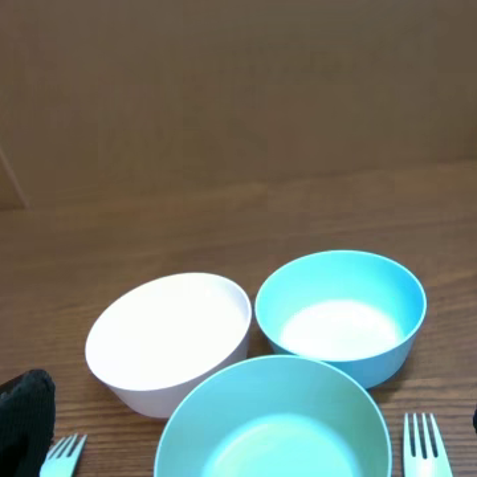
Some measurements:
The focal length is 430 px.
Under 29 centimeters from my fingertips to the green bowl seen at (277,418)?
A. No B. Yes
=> B
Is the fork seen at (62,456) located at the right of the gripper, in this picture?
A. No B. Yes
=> A
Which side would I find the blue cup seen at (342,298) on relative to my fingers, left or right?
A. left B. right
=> B
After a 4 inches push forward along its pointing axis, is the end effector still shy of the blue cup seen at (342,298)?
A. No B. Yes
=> B
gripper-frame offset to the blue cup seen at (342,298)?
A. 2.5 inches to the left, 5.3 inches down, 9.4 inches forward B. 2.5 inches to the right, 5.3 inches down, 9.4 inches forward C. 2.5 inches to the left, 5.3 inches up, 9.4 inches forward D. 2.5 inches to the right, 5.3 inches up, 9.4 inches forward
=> B
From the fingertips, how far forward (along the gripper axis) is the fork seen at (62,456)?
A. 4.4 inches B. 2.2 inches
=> A
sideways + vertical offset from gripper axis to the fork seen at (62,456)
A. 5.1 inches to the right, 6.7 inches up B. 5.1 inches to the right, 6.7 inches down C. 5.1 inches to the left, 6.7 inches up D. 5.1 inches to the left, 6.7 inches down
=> D
